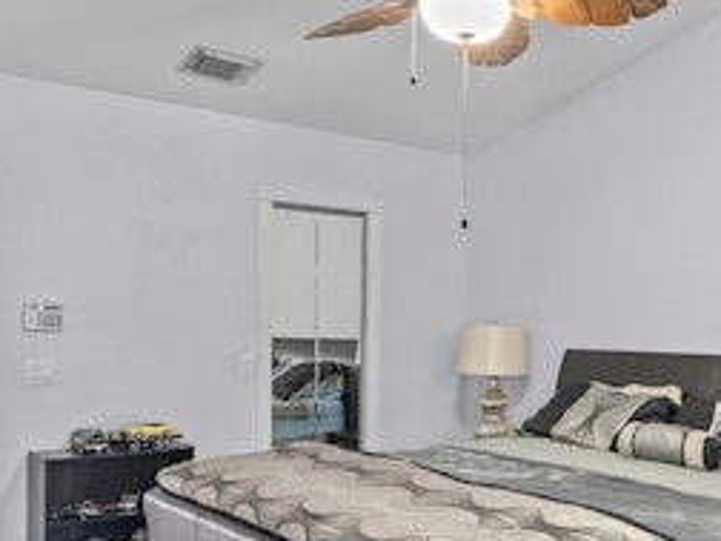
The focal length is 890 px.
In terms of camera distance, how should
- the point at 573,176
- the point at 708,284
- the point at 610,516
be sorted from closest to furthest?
the point at 610,516 < the point at 708,284 < the point at 573,176

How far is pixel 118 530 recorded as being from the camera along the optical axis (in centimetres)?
436

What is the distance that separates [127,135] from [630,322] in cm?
270

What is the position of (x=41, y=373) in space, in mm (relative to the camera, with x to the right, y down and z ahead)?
(-1430, 491, 4433)

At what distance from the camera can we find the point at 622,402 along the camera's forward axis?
4.03 m

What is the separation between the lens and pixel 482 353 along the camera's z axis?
5.08 metres

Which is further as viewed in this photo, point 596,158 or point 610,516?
point 596,158

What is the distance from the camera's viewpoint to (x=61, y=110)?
4.53m

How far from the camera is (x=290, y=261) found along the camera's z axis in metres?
5.23

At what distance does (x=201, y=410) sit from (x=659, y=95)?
290 cm

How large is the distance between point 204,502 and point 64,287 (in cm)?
171

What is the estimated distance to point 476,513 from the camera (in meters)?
2.46

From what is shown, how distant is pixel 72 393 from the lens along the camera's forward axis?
14.8 feet

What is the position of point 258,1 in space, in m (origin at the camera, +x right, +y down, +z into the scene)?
(-0.39, -1.09, 3.90)

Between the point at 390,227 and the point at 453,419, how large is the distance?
1.31 meters

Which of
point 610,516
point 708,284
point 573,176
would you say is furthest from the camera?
point 573,176

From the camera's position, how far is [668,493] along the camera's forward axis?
2.89 metres

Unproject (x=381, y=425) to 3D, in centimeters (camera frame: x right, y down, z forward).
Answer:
(15, 95, 547)

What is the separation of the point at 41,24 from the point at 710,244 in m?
3.10

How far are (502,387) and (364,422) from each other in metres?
0.86

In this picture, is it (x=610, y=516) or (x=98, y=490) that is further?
(x=98, y=490)

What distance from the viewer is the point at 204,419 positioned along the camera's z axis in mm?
4878
